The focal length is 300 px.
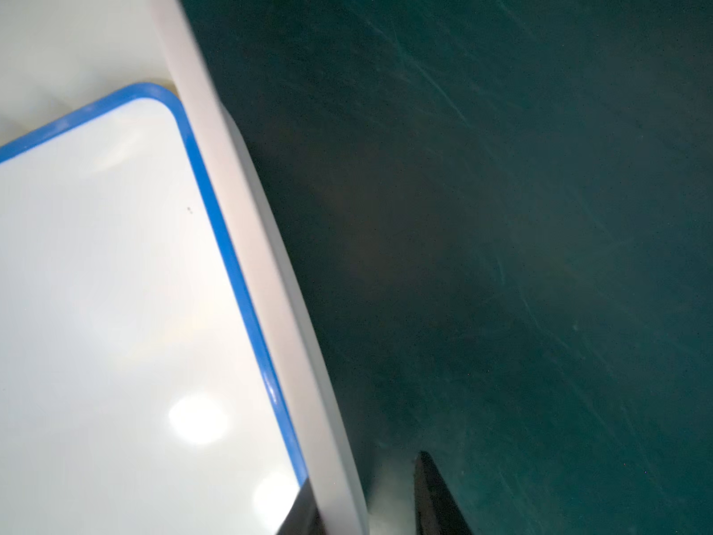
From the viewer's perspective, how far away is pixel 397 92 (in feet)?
0.470

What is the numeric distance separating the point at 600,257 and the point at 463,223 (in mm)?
62

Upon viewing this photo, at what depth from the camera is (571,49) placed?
5.27 inches

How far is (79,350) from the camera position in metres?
0.144

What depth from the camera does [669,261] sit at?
0.399ft

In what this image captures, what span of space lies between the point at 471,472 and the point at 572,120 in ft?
0.508

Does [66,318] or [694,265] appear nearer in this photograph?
[694,265]

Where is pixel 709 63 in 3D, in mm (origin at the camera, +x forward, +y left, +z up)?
(125, -155, 84)

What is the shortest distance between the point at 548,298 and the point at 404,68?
0.391 feet

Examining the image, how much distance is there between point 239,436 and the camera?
136mm

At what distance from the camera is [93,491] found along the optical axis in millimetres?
142

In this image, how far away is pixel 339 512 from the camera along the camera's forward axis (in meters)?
0.064

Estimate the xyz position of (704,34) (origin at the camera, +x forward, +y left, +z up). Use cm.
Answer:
(12.6, -15.4, 9.6)

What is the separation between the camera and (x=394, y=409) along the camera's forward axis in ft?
0.437

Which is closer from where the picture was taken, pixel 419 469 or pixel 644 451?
pixel 419 469

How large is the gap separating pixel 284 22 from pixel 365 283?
12.4cm

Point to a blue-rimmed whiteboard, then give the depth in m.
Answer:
(90,301), 0.143 m
